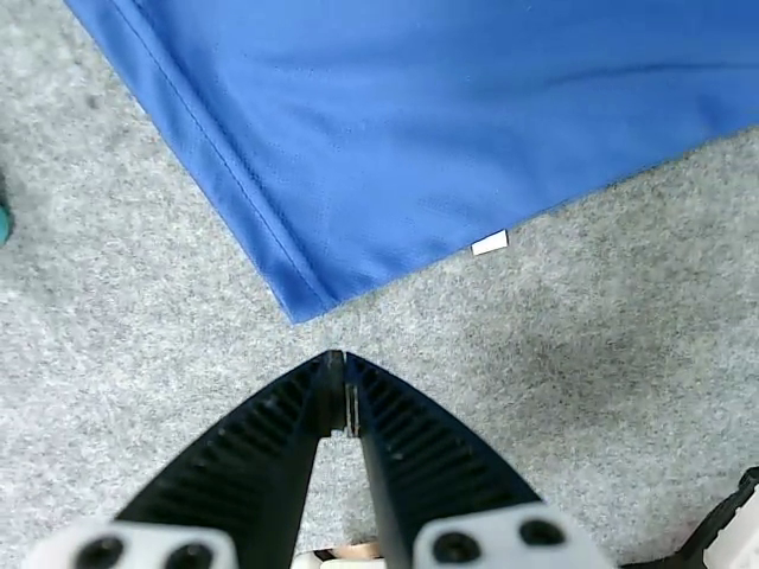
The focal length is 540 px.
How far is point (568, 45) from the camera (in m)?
0.183
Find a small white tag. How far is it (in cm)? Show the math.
Location: (496, 242)
Opposite edges: (472, 248), (507, 237)
Apparent size = √((507 - 472)² + (248 - 237)²) = 37 px
Physical size ≈ 1.4 cm
Depth = focal length × physical size / apparent size = 540 × 1.4 / 37 = 20.4 cm
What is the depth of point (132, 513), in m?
0.078
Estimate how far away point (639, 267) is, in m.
0.216
